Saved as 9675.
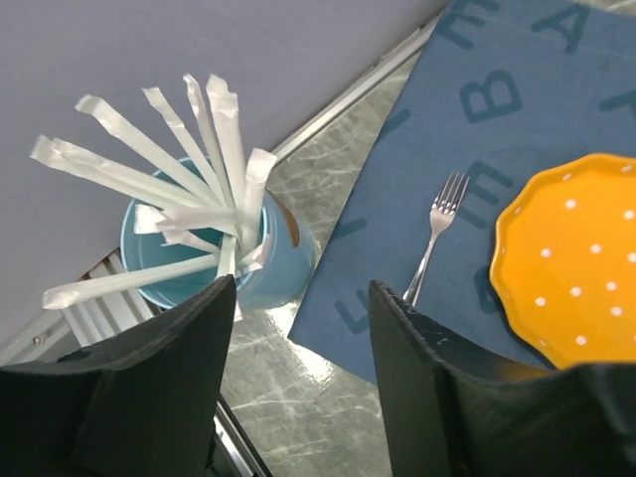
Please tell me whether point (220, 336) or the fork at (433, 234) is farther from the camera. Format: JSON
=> {"answer": "fork at (433, 234)"}
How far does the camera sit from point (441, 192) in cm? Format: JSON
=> {"answer_cm": 37.6}
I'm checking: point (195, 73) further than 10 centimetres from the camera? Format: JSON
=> {"answer": true}
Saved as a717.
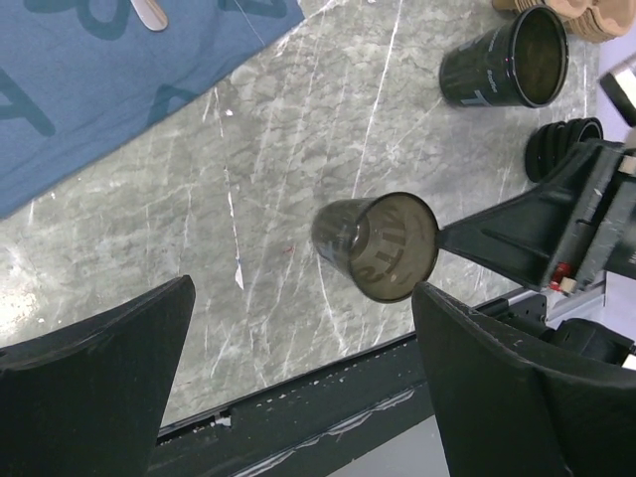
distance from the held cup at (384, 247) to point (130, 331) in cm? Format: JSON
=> {"answer_cm": 25.4}
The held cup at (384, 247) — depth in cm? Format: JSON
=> {"answer_cm": 33.1}
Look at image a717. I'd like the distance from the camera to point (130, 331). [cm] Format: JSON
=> {"answer_cm": 10.1}
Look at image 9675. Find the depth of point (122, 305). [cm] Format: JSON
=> {"answer_cm": 42.5}
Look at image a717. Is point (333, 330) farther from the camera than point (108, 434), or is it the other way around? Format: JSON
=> {"answer": "point (333, 330)"}
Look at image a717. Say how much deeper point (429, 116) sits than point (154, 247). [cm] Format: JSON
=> {"answer_cm": 12.2}
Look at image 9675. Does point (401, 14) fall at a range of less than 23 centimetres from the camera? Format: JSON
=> {"answer": false}
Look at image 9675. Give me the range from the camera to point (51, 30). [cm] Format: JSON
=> {"answer_cm": 21.2}
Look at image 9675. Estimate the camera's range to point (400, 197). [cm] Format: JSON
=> {"answer_cm": 38.1}
